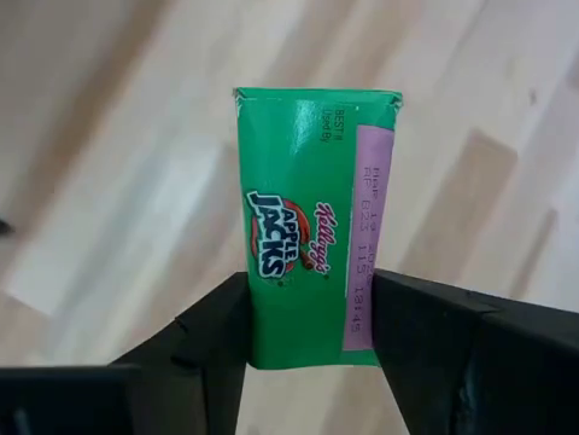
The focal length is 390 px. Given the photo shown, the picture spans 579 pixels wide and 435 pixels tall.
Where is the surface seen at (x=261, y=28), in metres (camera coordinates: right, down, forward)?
(-0.023, -0.153, 0.317)

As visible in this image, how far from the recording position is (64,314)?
0.282 metres

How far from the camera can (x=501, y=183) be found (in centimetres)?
33.9

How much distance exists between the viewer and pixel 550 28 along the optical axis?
1.160 feet

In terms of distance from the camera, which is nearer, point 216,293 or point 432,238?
point 216,293

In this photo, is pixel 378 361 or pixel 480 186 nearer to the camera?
pixel 378 361

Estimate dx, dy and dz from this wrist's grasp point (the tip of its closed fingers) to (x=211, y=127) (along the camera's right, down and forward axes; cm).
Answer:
(-6.6, -9.1, 19.7)

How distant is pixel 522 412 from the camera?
0.157ft

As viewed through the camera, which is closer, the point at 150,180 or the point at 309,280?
the point at 309,280

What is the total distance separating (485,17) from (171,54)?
0.884 feet

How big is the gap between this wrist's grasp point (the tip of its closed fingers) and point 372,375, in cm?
23.9

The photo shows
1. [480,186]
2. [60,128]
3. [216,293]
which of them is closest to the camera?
[216,293]

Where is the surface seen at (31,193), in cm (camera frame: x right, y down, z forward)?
(-19.4, -1.8, 28.3)

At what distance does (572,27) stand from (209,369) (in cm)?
43.9

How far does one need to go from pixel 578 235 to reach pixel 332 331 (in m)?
0.346

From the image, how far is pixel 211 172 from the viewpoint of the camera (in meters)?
0.305

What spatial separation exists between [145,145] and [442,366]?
0.924 feet

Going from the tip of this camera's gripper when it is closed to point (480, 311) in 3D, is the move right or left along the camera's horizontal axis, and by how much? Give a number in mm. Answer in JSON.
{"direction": "right", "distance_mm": 27}

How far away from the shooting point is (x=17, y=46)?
287mm

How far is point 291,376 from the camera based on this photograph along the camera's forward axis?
12.02 inches

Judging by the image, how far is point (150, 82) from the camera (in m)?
0.301

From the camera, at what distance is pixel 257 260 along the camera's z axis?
0.297ft

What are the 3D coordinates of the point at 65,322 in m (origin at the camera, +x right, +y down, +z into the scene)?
(-0.168, 0.078, 0.282)

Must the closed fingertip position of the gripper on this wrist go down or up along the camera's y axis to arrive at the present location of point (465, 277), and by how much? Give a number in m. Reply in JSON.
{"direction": "down", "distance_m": 0.030}

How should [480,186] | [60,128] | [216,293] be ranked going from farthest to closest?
[480,186], [60,128], [216,293]

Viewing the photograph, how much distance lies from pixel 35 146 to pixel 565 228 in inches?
17.23

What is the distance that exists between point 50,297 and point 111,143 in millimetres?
125
